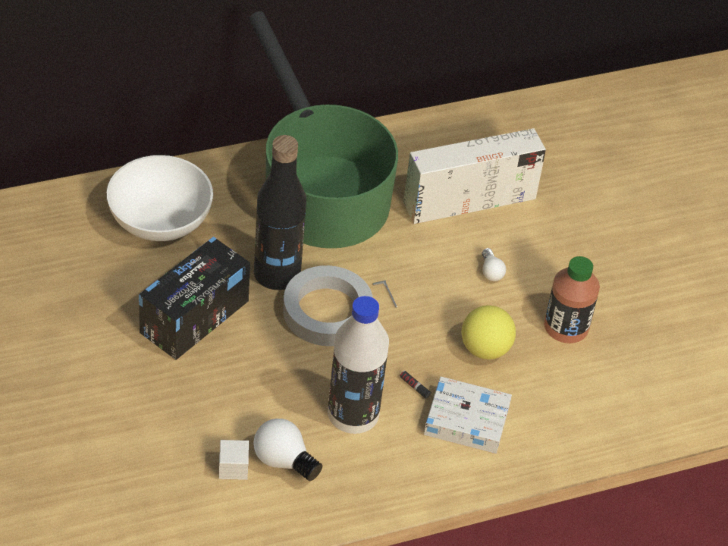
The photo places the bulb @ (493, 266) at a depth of 2.46 metres.
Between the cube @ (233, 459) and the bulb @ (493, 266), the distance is 0.45 metres.
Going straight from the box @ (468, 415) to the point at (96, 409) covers 0.44 metres.
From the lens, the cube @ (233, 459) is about 2.22 metres away.
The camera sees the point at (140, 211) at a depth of 2.50 metres.
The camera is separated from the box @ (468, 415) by 2.30 metres.
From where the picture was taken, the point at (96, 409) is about 2.30 metres away.
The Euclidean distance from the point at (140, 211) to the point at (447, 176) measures 0.40 metres.
